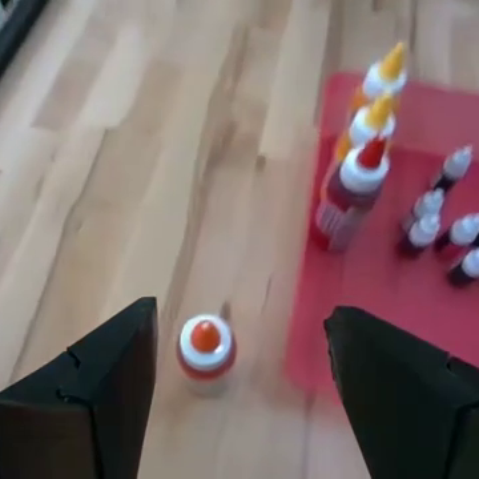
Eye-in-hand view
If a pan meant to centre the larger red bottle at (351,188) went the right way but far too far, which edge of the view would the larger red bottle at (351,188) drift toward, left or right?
left

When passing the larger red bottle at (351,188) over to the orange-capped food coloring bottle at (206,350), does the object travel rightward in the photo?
no

